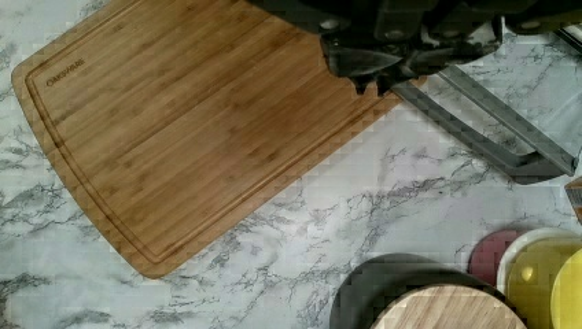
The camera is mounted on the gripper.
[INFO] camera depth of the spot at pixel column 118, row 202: 47.2cm
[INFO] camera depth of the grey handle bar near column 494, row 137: 50.5cm
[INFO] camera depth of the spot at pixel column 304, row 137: 48.3cm
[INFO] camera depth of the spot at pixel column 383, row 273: 40.0cm
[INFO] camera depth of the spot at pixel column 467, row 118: 50.8cm
